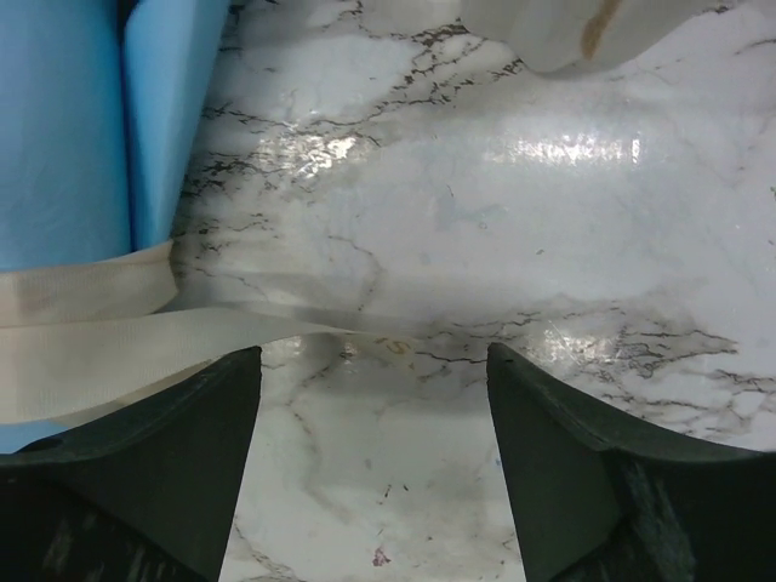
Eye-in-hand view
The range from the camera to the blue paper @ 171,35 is 5.0 inches.
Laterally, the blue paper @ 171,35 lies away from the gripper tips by 2.1 inches to the left.
